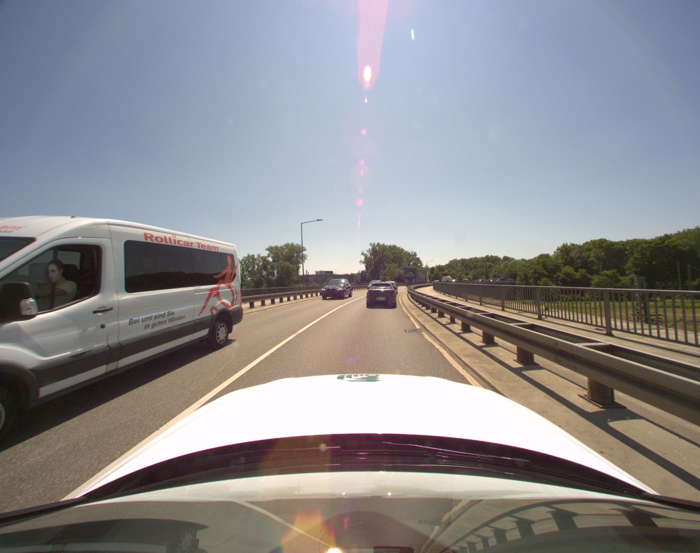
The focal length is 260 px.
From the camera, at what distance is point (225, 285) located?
6.10 meters

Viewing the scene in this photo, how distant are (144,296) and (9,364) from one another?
1.57m

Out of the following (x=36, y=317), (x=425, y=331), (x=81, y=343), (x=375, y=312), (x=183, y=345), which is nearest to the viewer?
(x=36, y=317)

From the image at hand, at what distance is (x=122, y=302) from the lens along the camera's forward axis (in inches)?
140

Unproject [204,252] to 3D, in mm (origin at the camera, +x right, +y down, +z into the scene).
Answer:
(-3043, -458, 5282)

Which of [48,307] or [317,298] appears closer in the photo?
[48,307]

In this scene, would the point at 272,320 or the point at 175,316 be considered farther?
the point at 272,320

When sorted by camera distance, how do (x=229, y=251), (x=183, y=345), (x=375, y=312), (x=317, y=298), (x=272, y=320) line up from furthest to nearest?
(x=317, y=298), (x=375, y=312), (x=272, y=320), (x=229, y=251), (x=183, y=345)

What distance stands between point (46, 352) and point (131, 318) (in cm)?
101

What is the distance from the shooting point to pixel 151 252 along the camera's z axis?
408cm

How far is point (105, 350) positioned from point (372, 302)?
11573 millimetres

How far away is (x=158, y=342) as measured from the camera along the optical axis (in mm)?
4071

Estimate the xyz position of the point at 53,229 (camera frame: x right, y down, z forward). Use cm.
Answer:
(-428, -64, 372)

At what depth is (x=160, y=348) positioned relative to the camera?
4.17 m

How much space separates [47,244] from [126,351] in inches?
62.3

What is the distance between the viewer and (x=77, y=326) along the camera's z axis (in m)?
3.01

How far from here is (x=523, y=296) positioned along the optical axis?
8949 millimetres

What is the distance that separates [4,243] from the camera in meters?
3.37

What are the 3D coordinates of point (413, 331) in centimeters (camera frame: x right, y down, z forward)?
(175, 167, 777)

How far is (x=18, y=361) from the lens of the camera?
2.46 meters

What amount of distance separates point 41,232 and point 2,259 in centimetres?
53

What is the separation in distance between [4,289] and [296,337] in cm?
504
